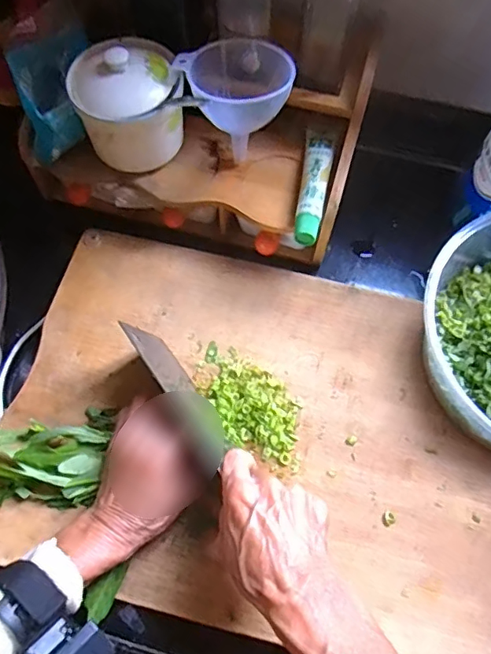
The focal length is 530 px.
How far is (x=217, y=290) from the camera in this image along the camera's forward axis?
0.539 meters

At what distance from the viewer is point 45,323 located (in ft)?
1.700

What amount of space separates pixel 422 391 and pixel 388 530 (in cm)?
13.0

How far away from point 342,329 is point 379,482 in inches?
5.78

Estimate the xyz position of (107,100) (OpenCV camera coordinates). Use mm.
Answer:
(-117, -192, 453)

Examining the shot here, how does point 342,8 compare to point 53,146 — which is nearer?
point 342,8

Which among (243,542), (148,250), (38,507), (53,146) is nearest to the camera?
(243,542)

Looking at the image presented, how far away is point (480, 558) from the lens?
44.3cm

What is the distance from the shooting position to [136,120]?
0.456 meters

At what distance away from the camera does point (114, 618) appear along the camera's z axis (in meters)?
0.481

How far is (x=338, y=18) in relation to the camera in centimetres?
46.2

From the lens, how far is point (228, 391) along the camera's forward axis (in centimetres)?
48.6

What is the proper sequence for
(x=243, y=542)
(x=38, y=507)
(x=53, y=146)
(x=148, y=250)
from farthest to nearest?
(x=148, y=250) → (x=53, y=146) → (x=38, y=507) → (x=243, y=542)

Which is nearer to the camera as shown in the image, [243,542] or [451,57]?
[243,542]

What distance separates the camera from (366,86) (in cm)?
48.9

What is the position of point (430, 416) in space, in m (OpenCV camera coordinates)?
(0.170, 0.082, 0.490)

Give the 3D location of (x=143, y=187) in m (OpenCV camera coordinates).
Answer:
(-0.099, -0.136, 0.521)

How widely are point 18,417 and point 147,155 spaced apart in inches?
10.54

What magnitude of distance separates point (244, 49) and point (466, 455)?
0.414 m

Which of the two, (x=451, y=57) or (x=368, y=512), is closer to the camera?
(x=368, y=512)

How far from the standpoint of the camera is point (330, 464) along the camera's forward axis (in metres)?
0.471

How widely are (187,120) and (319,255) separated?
0.620 feet

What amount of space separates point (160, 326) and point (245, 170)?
0.176 meters
